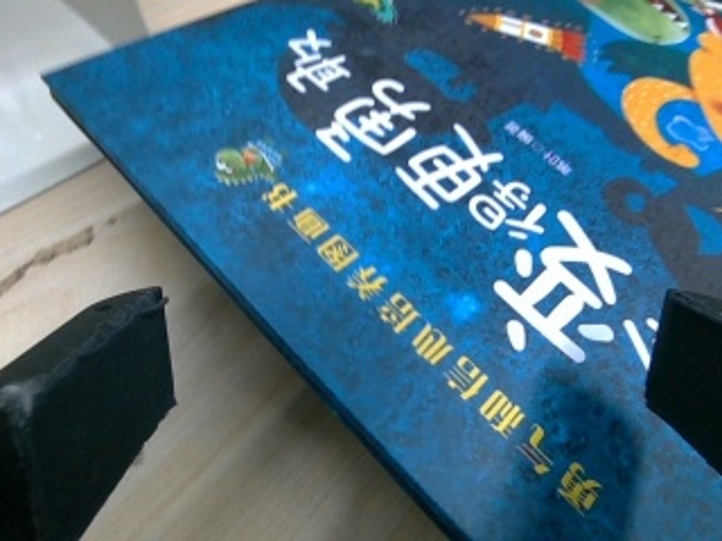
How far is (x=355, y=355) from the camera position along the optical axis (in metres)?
0.09

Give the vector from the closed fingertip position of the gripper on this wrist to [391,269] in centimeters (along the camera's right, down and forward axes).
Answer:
(-0.4, -0.8, -1.3)

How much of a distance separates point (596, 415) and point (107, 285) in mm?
129

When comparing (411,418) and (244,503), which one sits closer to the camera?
(411,418)

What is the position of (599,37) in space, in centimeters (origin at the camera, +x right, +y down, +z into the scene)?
(9.3, -9.2, 19.0)

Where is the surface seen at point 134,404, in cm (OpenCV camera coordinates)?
(-3.3, 2.0, 7.2)

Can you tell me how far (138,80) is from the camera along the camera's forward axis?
0.12 m

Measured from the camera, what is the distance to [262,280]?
0.309 ft

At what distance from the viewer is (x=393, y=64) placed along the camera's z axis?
0.511ft

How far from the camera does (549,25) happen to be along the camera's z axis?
0.19 m

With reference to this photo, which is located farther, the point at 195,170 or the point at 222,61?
the point at 222,61

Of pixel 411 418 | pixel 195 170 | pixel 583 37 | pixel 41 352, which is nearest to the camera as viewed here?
pixel 41 352

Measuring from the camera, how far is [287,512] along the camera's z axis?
12.0 centimetres

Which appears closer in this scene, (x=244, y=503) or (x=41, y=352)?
(x=41, y=352)

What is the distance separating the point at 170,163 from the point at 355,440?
8.3 cm

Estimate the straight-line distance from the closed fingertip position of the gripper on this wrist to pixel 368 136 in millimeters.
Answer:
46

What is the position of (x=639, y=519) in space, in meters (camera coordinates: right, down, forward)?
(0.047, 0.042, 0.081)

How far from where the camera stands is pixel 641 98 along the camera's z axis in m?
0.17

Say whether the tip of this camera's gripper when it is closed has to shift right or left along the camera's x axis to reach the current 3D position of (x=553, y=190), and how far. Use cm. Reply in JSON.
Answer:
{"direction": "right", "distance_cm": 4.0}

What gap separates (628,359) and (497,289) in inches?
1.16

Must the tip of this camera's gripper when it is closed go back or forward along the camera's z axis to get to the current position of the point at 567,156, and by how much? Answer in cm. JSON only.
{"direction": "forward", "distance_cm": 2.7}

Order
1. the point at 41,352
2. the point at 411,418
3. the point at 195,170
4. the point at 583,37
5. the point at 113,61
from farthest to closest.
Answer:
the point at 583,37 > the point at 113,61 > the point at 195,170 > the point at 411,418 > the point at 41,352

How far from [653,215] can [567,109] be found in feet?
0.16

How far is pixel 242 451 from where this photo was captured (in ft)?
0.41

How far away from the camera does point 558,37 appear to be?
18.5cm

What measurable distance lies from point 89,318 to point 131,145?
5.4cm
